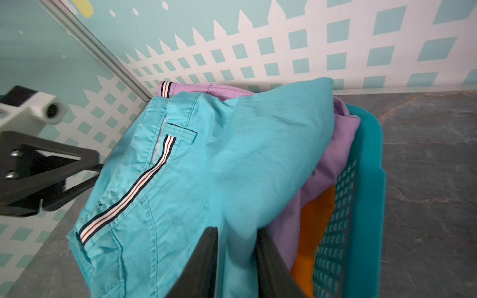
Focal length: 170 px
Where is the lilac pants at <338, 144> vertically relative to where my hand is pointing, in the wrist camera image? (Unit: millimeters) 22 up
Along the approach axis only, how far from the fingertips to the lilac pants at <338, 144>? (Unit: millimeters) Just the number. 73
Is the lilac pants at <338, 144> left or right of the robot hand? right
